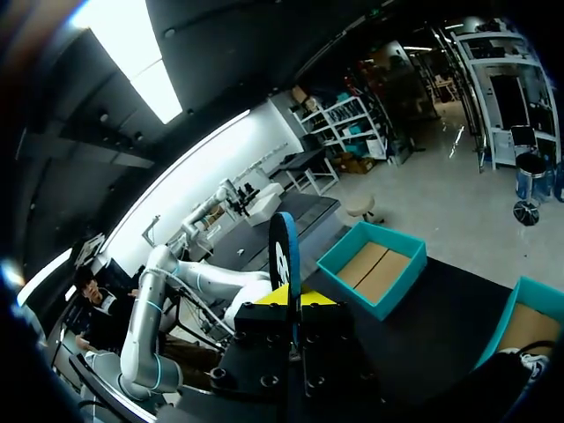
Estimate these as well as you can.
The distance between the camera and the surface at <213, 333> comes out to 166 cm.
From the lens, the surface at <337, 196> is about 328 cm away.
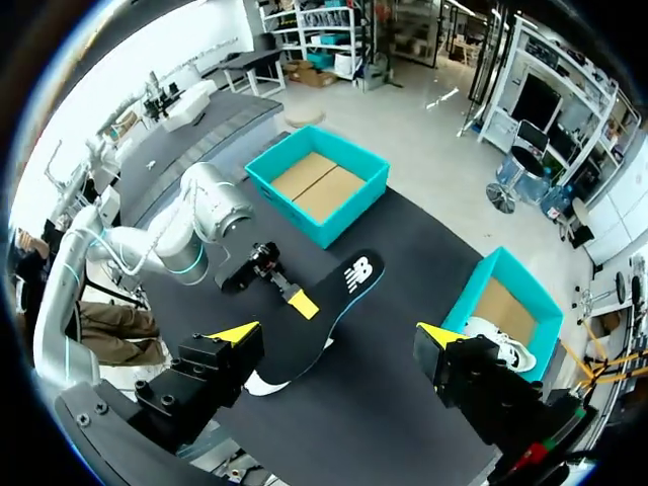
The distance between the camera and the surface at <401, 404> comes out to 45 cm.
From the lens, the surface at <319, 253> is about 64 cm away.
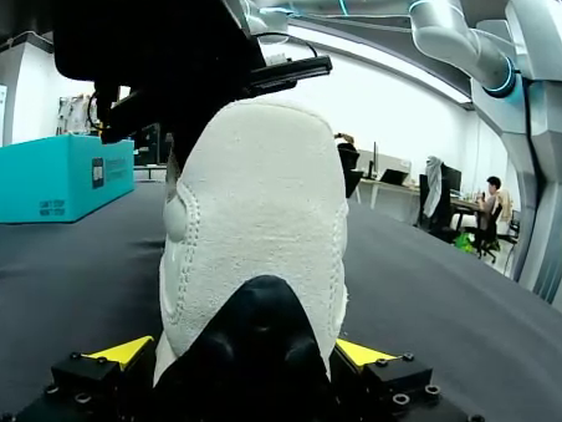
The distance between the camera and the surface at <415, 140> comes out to 371 cm.
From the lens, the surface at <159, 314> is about 15 cm away.
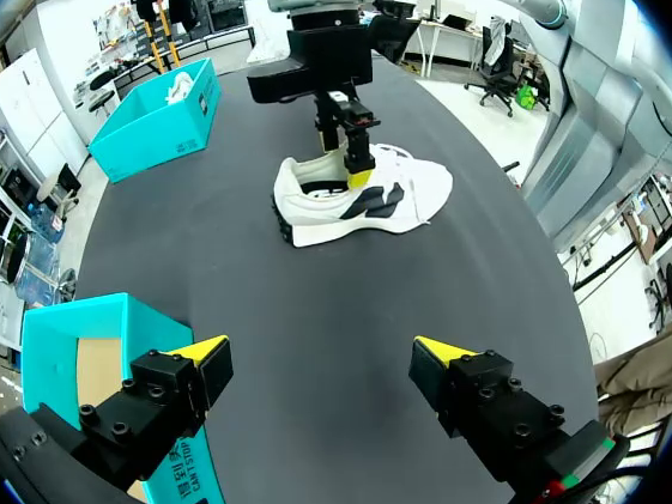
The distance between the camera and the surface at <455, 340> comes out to 30 cm.
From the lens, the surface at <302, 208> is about 33 cm away.
